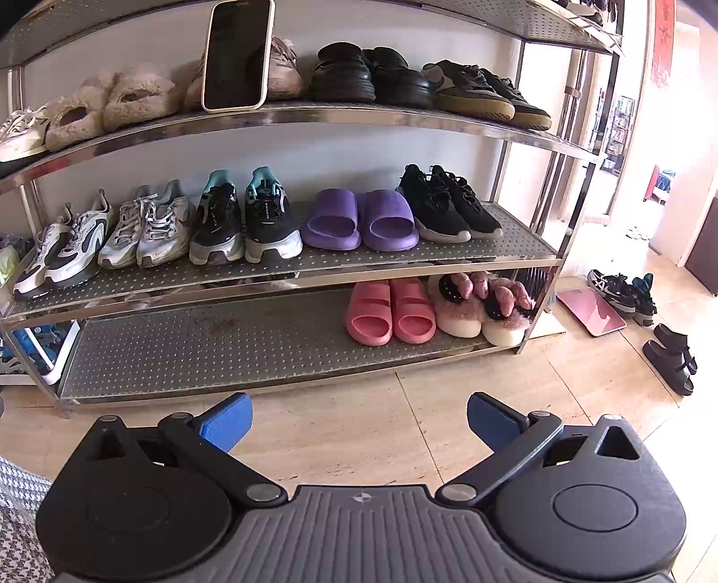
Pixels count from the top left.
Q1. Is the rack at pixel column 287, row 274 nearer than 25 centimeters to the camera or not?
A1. No.

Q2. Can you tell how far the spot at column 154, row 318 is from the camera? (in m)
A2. ~0.776 meters.

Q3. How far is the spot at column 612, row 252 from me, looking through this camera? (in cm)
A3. ~127.5 centimeters.

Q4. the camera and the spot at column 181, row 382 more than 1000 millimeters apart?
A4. No.

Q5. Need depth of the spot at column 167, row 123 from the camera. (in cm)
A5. ~31.3 centimeters.

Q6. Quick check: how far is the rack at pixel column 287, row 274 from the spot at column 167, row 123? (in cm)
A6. ~29.9 centimeters.

